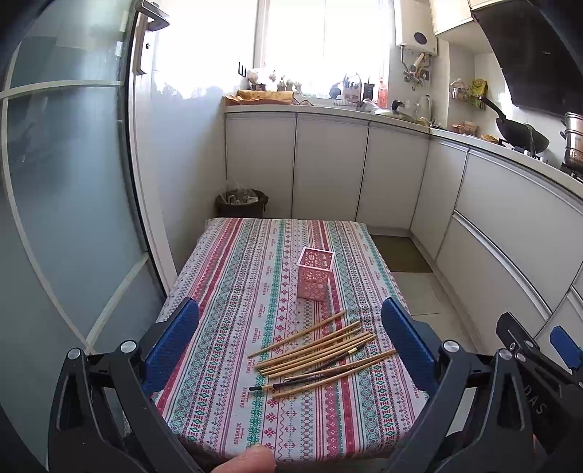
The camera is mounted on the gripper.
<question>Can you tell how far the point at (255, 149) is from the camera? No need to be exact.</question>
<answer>46 inches</answer>
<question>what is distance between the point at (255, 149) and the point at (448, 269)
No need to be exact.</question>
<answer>48 inches</answer>
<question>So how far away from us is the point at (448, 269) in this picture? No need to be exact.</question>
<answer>36 inches</answer>
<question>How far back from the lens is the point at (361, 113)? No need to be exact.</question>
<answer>41 inches</answer>
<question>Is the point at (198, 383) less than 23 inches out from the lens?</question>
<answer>Yes</answer>
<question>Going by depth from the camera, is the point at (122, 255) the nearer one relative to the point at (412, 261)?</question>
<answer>Yes</answer>
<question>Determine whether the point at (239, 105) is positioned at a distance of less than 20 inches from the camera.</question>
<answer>No</answer>
